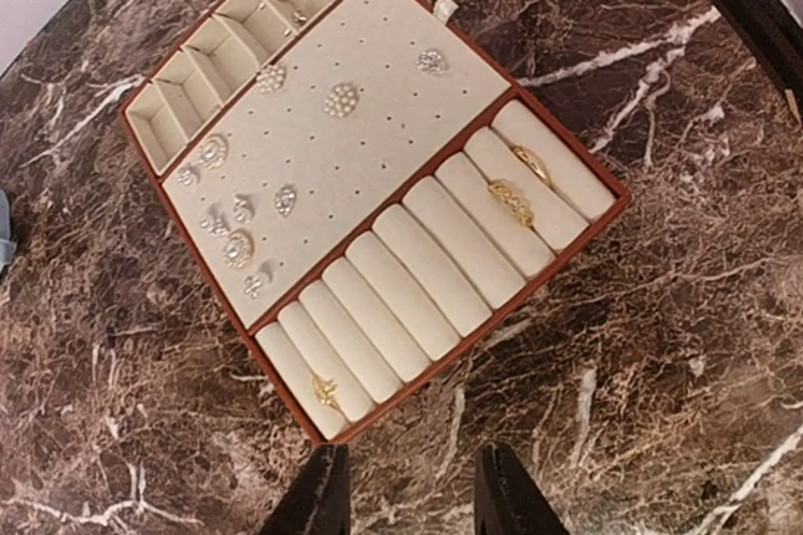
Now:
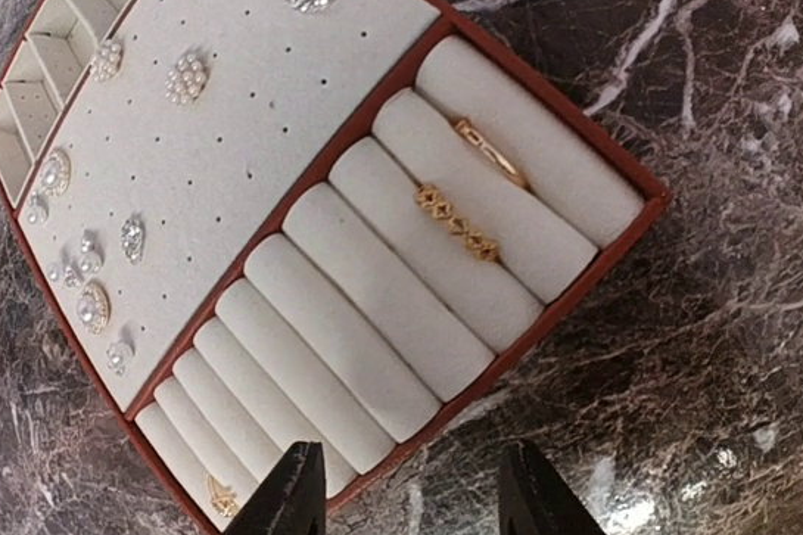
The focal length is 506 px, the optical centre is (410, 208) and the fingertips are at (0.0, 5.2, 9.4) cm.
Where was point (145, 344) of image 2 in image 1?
[281, 275]
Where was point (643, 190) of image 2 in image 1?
[615, 193]
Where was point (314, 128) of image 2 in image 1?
[429, 143]
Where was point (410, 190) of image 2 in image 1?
[484, 184]
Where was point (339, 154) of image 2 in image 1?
[443, 160]
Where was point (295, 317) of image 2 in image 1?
[405, 257]
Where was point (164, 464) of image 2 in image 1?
[274, 370]
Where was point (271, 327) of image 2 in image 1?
[387, 264]
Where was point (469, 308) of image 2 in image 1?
[513, 253]
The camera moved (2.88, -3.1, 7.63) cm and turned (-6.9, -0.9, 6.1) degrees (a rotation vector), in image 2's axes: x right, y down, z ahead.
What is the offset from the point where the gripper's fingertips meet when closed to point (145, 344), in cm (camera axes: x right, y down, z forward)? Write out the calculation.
Same point in image 1: (281, 275)
Lens distortion: too large to triangulate
Depth by eye ≈ 12.9 cm
Right of the camera ≈ -7.7 cm
Down from the camera ≈ 3.9 cm
From the fingertips = (right, down, depth) - fingertips = (-7.7, 3.9, 12.9) - (0.0, 5.2, 9.4) = (-7.7, -1.3, 3.5) cm
Between the fingers? no
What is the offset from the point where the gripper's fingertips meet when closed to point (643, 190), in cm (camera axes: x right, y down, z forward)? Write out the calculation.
Same point in image 1: (615, 193)
Lens distortion: significant, but it mostly cancels in the depth
With the camera's turn undone = (615, 193) rotated by (6.9, 0.9, -6.1) degrees = (621, 109)
Parallax in y = 109 - 190 = -81 px
Pixels from centre = 109 - 208 = -99 px
Depth = (focal length · move down - pixels from centre · move ahead) / parallax = (506 · (-3.1) - (-99) · 7.63) / (-81) = (-1568.6 - (-755.37)) / (-81) = -813.23 / (-81) = 10.0 cm
Right of the camera ≈ 5.0 cm
Down from the camera ≈ -0.4 cm
From the fingertips = (right, down, depth) - fingertips = (5.0, -0.4, 10.0) - (0.0, 5.2, 9.4) = (5.0, -5.6, 0.6) cm
Between the fingers? no
